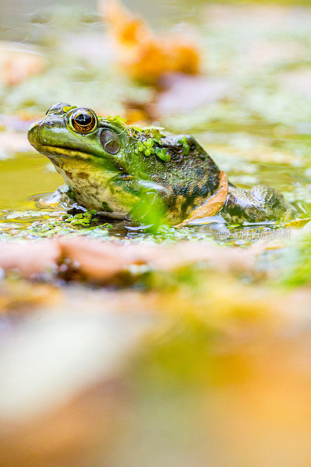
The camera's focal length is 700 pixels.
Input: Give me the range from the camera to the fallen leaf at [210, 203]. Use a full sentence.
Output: The camera sees the fallen leaf at [210, 203] at a depth of 29.7 centimeters.
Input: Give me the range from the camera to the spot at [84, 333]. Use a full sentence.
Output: The camera sees the spot at [84, 333] at a depth of 17.5 centimeters.
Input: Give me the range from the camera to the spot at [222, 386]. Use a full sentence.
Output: The camera sees the spot at [222, 386] at a depth of 16.3 centimeters.
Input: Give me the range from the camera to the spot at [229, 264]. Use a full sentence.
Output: The camera sees the spot at [229, 264] at a depth of 20.5 centimeters.
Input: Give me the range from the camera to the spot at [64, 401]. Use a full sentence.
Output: The camera sees the spot at [64, 401] at a depth of 16.1 centimeters.
